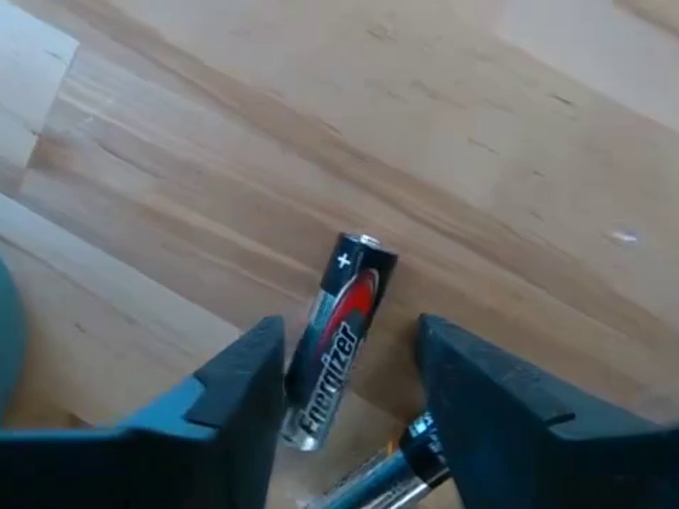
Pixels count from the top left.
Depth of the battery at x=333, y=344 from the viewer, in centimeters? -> 10.2 centimeters.
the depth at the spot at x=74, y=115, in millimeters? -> 109 millimeters.
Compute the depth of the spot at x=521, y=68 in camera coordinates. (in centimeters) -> 10.2 centimeters.
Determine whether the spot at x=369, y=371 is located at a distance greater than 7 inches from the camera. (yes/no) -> No.
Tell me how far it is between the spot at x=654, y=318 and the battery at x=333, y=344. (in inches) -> 2.9 inches.
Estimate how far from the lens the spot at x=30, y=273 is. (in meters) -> 0.114 meters.
